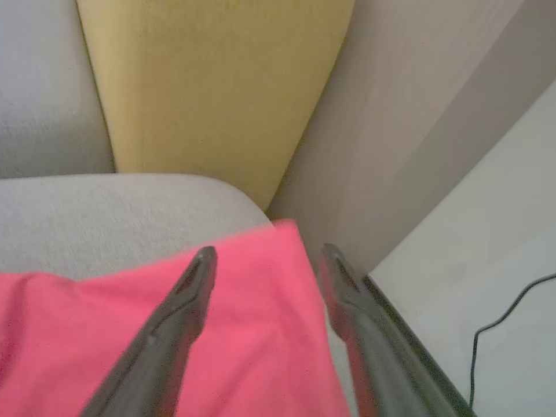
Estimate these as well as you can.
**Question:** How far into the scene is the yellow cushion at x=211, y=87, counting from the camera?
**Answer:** The camera is separated from the yellow cushion at x=211, y=87 by 37.6 centimeters.

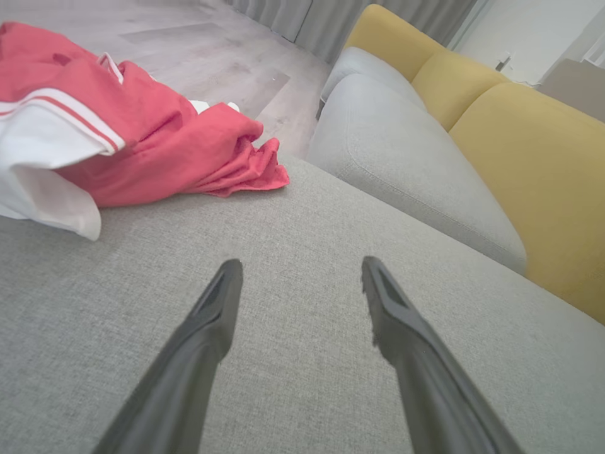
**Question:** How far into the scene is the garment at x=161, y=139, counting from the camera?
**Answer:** The camera is separated from the garment at x=161, y=139 by 25.2 centimeters.

